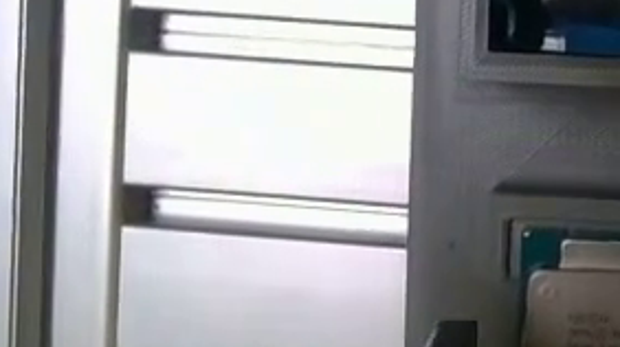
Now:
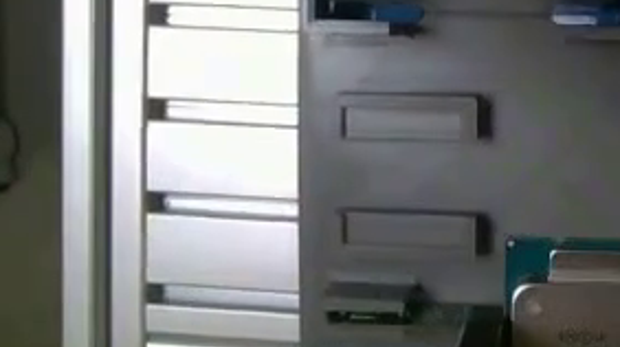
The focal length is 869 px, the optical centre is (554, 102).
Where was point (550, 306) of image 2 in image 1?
moved
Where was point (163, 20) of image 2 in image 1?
[156, 44]
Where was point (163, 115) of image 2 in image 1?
[151, 217]
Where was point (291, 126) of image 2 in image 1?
[390, 245]
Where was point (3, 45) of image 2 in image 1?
out of view
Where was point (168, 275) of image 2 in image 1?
out of view
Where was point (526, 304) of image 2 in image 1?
on the gripper
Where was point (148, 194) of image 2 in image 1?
out of view
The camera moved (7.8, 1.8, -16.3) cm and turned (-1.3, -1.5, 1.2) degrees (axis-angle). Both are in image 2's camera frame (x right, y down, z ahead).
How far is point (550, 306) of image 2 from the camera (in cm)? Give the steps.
Match in image 1: it moved, so can't triangulate
Depth ≈ 13.7 cm
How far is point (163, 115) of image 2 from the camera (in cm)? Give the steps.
Match in image 1: (151, 217)
Lens distortion: small
Corrected for the turn = (151, 217) rotated by (1.3, 1.5, -1.2) degrees = (182, 204)
Shift in y = 204 − 115 = 89 px
Pixels from centre = 204 − 102 = 102 px
Depth = (focal length × move down − pixels from centre × move ahead) / shift = (869 × 1.8 − 102 × (-16.3)) / 89 = (1564.2 − (-1662.6)) / 89 = 3226.8 / 89 = 36.3 cm
